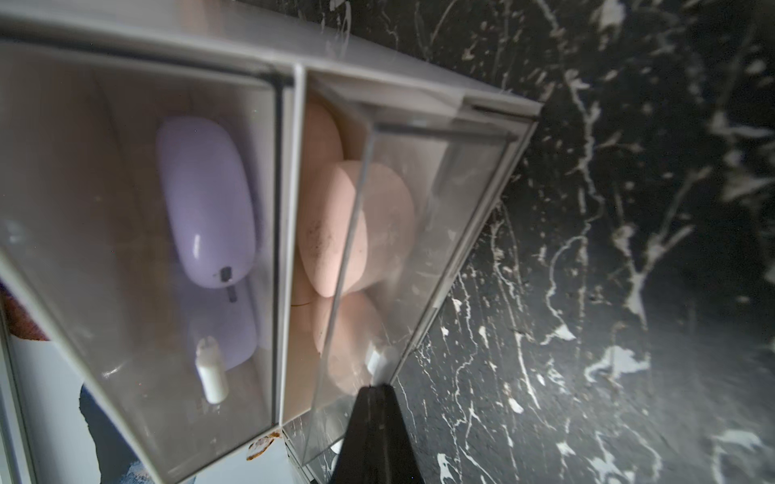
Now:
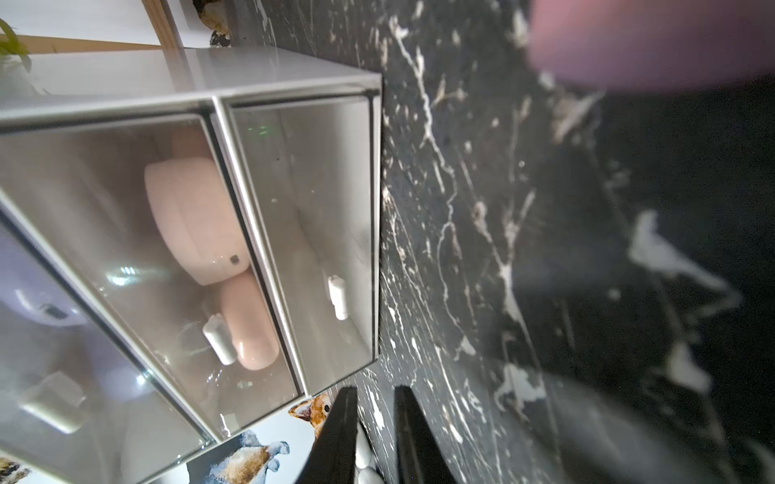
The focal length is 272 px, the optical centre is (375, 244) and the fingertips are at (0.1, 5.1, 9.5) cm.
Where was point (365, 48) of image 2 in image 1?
[518, 80]
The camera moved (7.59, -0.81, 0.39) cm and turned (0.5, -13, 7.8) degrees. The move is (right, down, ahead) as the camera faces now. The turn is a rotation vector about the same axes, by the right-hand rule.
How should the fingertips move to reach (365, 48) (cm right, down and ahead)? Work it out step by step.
In image 1: (518, 80)
Lens distortion: small
Corrected for the turn = (518, 80) rotated by (-0.5, 13, -7.8) degrees = (578, 33)
Shift in x = 578 − 365 = 213 px
Pixels from centre = 578 − 375 = 203 px
Depth = (focal length × move right − pixels from centre × move ahead) / shift = (272 × 7.59 − 203 × 0.39) / 213 = (2064.48 − 79.17) / 213 = 1985.31 / 213 = 9.3 cm
Right of the camera ≈ -0.4 cm
Down from the camera ≈ -6.3 cm
From the fingertips = (right, down, depth) − fingertips = (-0.4, -6.3, 9.3) − (0.1, 5.1, 9.5) = (-0.5, -11.4, -0.2) cm
Between the fingers? no
